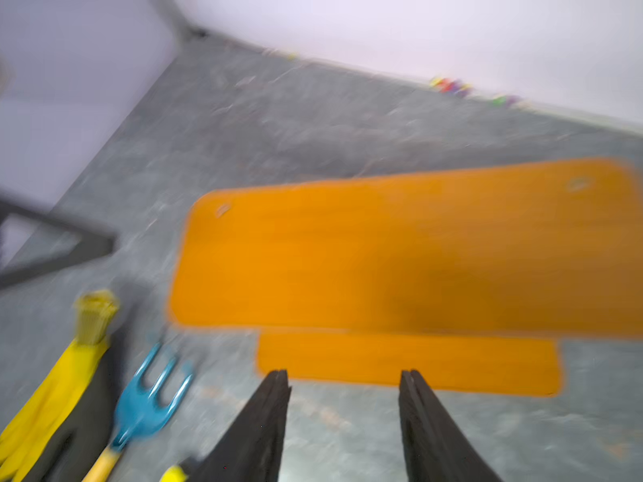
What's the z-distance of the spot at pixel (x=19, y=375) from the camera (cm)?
approximately 39.8 centimeters

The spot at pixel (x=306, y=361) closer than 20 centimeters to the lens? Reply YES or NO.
NO

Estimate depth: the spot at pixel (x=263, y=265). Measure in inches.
approximately 7.4 inches

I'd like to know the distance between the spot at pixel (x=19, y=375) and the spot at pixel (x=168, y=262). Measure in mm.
approximately 238 millimeters

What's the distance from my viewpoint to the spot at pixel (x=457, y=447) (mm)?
approximately 64 millimeters

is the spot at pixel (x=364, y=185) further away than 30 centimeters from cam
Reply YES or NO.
NO

